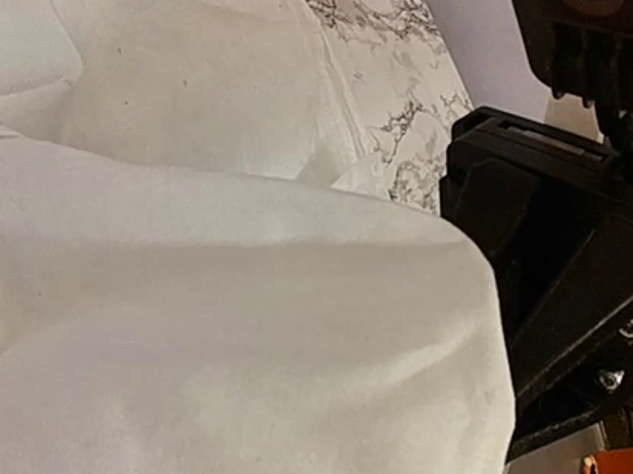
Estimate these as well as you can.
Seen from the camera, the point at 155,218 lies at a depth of 10.0 cm.
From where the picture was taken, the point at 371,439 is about 7.2 cm away.
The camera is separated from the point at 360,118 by 40.5 cm.
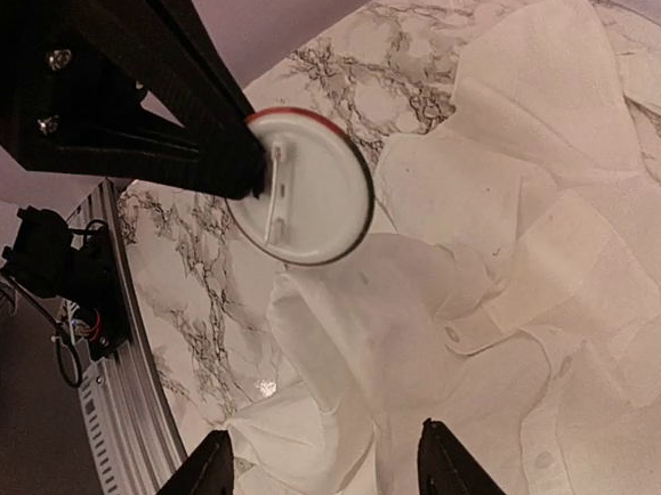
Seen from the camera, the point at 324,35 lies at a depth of 51.3 cm.
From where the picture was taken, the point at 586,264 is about 22.6 cm away.
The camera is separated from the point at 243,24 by 51.3 cm.
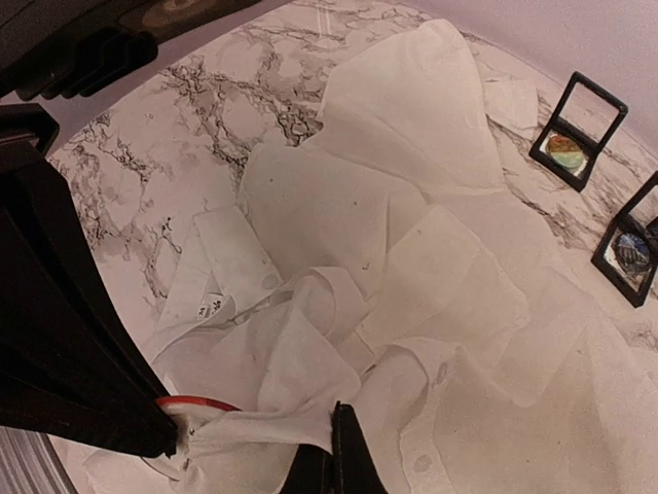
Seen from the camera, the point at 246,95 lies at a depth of 38.6 cm.
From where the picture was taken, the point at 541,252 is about 26.0 cm away.
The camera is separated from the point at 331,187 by 26.9 cm.
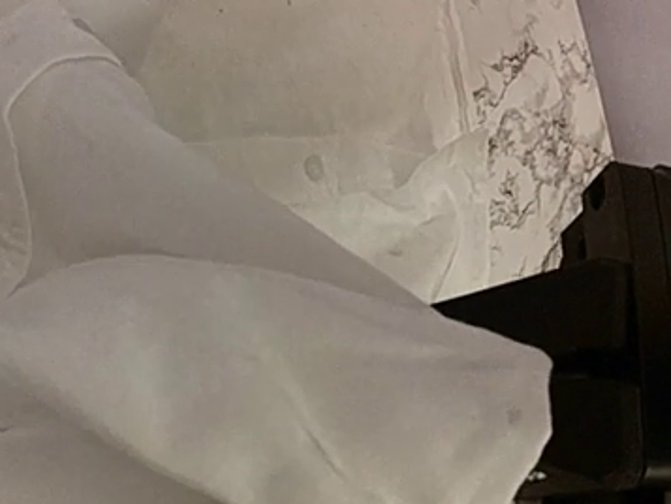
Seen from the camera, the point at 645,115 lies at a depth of 65.2 cm.
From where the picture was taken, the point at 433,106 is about 35.1 cm away.
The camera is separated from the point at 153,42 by 22.5 cm.
